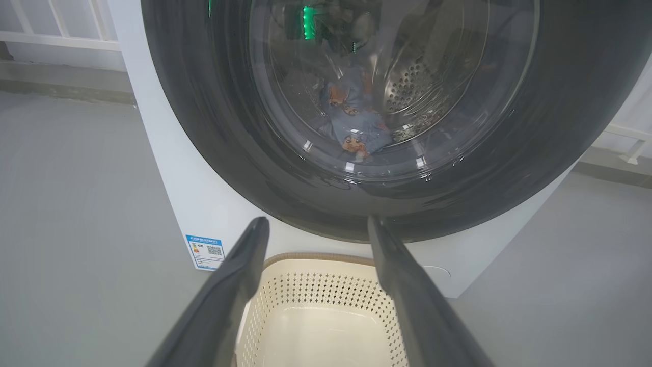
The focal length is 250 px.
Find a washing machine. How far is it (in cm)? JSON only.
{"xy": [413, 111], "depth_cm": 36.5}
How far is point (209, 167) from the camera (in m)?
0.35
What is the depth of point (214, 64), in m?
0.26
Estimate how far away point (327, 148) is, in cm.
37.4
